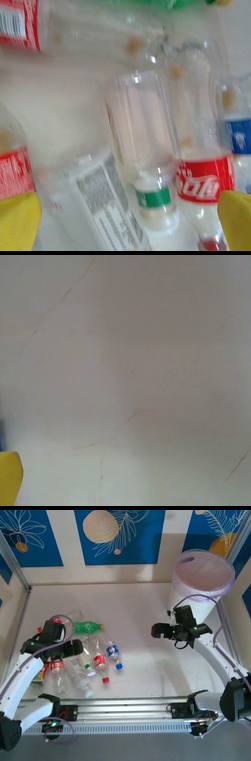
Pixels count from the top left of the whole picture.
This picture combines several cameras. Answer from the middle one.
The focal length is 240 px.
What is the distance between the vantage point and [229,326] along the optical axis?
218mm

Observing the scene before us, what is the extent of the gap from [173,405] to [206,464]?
6.0 centimetres

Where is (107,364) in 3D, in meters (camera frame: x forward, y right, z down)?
(0.261, -0.020, -0.017)

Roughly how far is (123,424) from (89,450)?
4.8 cm

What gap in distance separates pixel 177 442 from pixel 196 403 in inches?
1.61

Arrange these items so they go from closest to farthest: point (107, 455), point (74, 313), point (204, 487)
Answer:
point (204, 487) → point (107, 455) → point (74, 313)

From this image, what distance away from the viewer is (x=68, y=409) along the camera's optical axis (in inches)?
10.77

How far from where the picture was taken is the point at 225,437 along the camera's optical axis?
0.693ft

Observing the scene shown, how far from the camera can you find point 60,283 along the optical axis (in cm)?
29.4

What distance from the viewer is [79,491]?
0.851 feet

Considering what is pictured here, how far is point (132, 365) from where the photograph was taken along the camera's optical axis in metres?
0.25

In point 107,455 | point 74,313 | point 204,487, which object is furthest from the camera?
point 74,313

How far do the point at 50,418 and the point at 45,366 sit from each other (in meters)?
0.06

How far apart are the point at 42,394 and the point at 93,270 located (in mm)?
155

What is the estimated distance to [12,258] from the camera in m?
0.33

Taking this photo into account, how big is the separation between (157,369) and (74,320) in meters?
0.11

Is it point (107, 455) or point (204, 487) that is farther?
point (107, 455)

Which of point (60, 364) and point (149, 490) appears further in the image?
point (60, 364)

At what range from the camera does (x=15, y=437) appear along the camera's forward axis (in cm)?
29.7

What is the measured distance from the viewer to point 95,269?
27.8 cm

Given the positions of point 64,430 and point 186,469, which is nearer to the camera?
point 186,469

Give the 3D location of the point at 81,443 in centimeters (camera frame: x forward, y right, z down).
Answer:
(26.4, -4.7, 6.8)

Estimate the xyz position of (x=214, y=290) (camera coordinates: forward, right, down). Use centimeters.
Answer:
(22.7, 8.5, -8.7)
